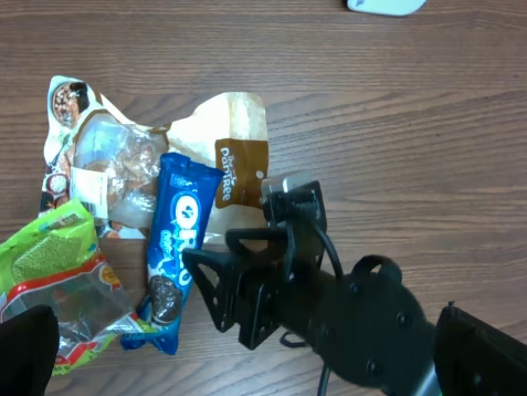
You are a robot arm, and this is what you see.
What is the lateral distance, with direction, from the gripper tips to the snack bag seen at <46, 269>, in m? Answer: left: 0.169 m
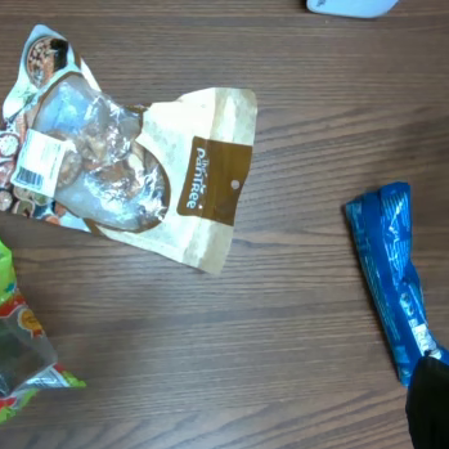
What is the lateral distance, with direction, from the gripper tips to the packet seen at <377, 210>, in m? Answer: right: 0.179 m
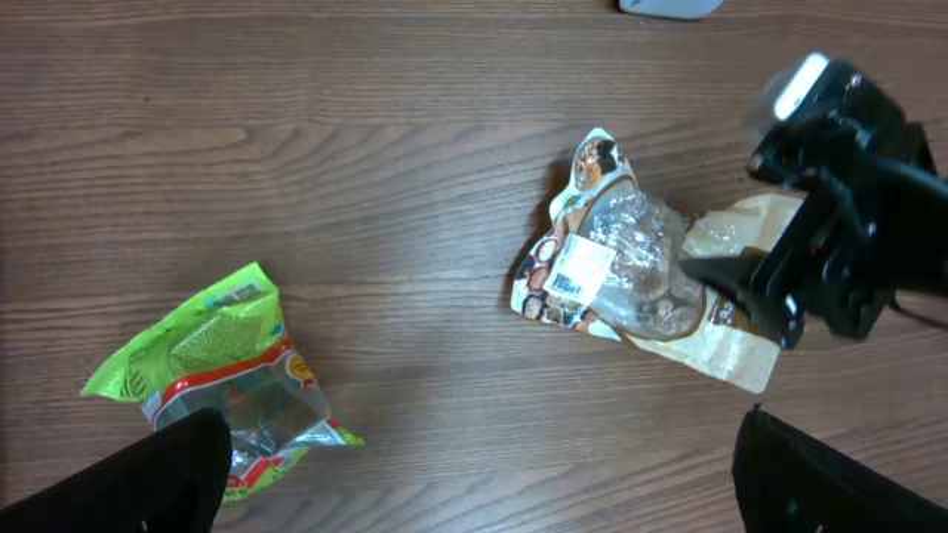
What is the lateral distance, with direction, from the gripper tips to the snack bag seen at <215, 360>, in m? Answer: left: 0.168 m
